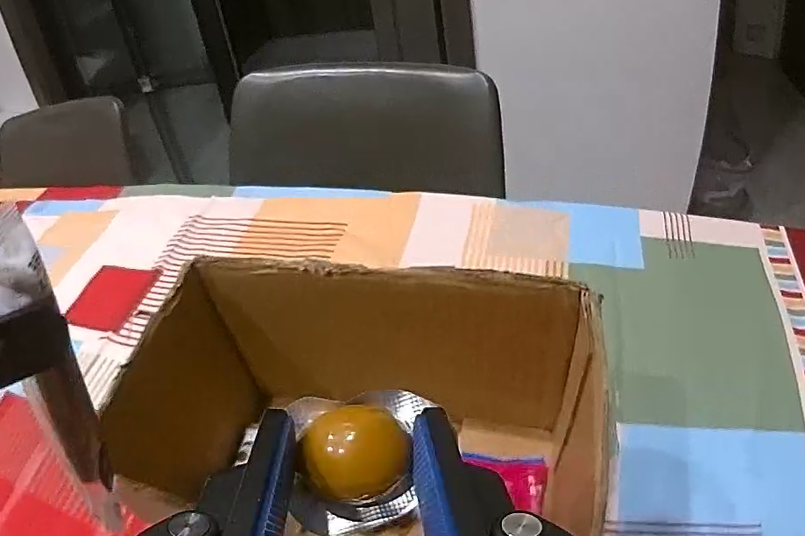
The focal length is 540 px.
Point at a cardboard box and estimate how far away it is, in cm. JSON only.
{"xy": [508, 353], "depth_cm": 29.8}
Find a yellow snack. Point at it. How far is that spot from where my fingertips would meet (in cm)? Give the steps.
Where the fingertips would meet: at (358, 427), depth ≈ 12.9 cm
Yellow snack: at (356, 451), depth ≈ 11.2 cm
Forward = object depth − fingertip depth = 11.2 − 12.9 = -1.7 cm
Right of the fingertips ≈ 0.0 cm
Down from the fingertips ≈ 0.1 cm
Total distance = √(forward² + right² + down²) = √((-1.7)² + 0.0² + 0.1²) = 1.7 cm
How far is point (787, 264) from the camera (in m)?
0.41
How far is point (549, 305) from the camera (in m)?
0.26
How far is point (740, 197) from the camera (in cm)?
135.7
